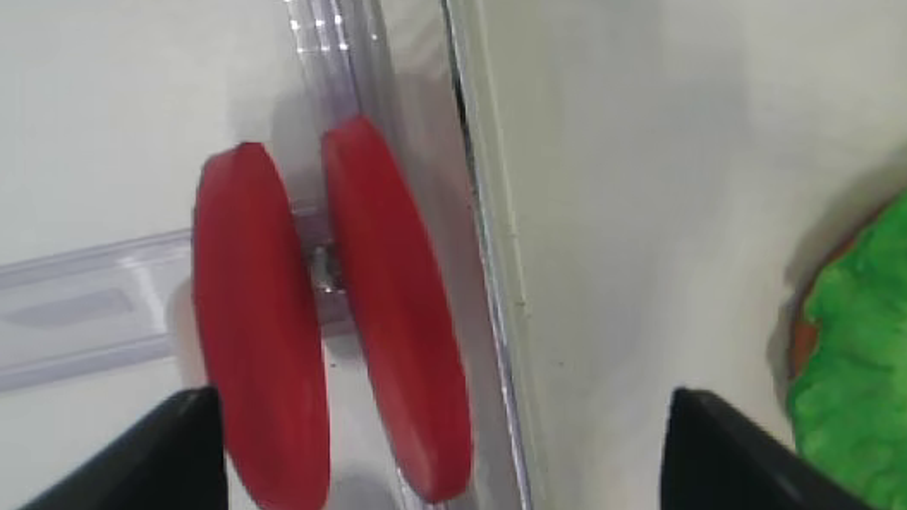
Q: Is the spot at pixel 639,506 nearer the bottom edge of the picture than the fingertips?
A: Yes
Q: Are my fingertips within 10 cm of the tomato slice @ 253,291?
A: Yes
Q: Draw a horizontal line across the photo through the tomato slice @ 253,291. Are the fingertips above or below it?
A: Below
